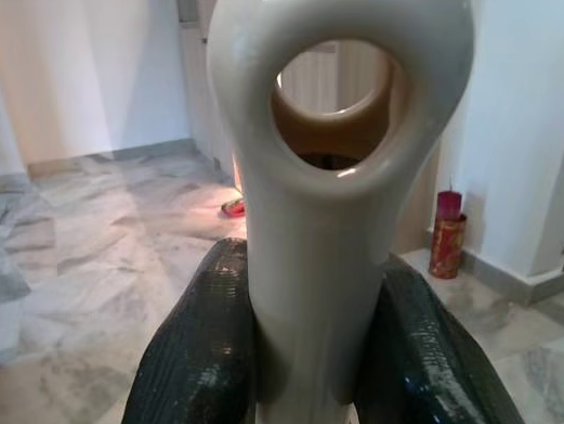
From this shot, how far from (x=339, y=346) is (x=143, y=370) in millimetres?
30

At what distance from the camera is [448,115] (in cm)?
6.9

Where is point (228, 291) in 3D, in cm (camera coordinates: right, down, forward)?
(-0.9, 1.3, 7.0)

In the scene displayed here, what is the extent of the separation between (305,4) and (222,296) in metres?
0.043

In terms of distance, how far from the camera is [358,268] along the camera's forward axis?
6.0cm

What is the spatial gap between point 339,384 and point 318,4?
57 mm

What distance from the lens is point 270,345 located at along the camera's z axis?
70 millimetres

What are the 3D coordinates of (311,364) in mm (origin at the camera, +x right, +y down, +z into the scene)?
(5, 24, 69)

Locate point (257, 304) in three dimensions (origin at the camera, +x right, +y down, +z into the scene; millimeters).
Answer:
(-4, 14, 69)

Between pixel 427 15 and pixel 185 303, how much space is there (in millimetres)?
57

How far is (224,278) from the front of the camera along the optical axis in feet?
0.237

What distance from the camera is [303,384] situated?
0.234 feet

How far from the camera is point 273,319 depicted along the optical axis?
0.067 metres

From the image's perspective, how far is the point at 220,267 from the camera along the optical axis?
0.245ft

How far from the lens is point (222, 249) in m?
0.080

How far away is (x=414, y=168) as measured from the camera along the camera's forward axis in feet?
0.206
